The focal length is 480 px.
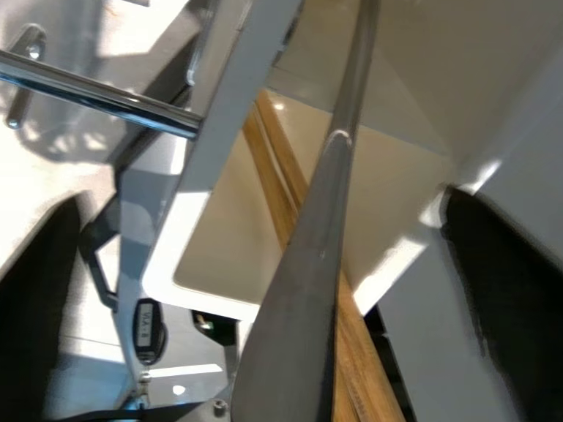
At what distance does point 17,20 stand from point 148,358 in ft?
1.807

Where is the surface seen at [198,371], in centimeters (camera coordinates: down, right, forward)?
(26.9, -14.1, 77.5)

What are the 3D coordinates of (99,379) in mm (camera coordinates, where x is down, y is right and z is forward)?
(454, -489, 1207)

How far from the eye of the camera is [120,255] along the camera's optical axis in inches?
25.36

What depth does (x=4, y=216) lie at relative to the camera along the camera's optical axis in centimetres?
86.9

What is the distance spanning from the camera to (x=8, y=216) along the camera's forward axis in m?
0.873

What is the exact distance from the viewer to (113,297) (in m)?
0.703

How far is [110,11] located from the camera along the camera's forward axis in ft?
2.213

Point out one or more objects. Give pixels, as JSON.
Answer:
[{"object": "silver fork", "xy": [300, 316]}, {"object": "white caddy", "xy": [208, 256]}, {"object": "wooden chopsticks", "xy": [369, 410]}]

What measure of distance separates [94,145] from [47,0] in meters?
0.236

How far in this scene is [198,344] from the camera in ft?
2.483

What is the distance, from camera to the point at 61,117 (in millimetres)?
760

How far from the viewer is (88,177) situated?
83.4 centimetres
